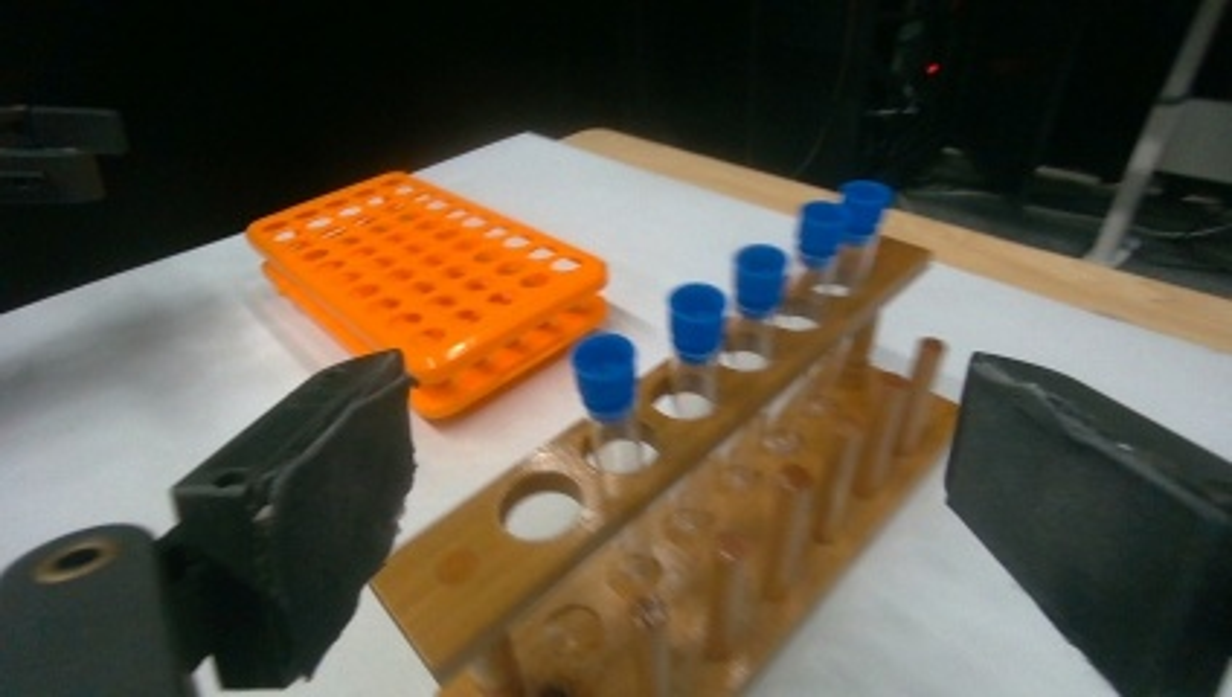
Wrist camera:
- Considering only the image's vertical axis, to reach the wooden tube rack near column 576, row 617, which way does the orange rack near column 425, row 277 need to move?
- down
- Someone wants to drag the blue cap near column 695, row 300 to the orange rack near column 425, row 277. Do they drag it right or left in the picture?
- left
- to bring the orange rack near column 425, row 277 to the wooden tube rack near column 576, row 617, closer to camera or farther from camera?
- closer
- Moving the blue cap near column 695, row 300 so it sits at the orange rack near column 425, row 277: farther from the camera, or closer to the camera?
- farther
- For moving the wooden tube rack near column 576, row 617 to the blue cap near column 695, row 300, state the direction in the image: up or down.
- up
